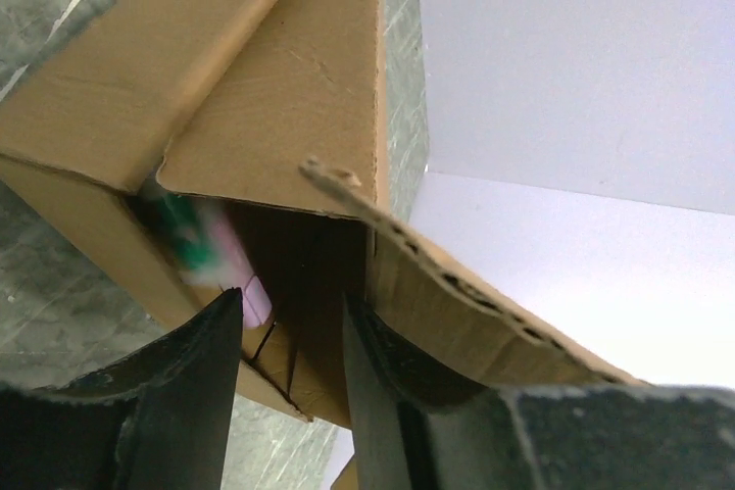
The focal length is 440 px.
> How far away is the box at (x=208, y=89) from the hand's fingertips (millimeters)? Number only.
71
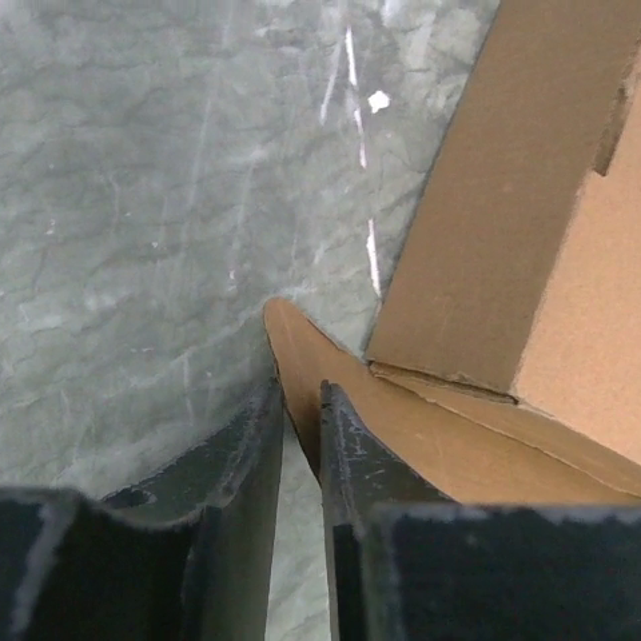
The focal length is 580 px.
> How far away is the box at (x=636, y=314) from the hand's fingertips (millimeters)? Number only.
94
